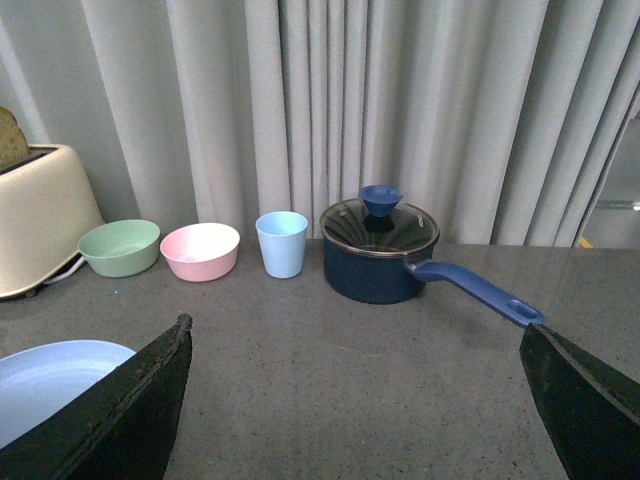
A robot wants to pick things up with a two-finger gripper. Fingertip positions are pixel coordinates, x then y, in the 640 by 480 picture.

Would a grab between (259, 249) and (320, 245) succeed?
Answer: No

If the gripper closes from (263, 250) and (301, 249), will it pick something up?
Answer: No

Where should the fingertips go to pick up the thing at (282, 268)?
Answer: [[251, 251], [312, 249]]

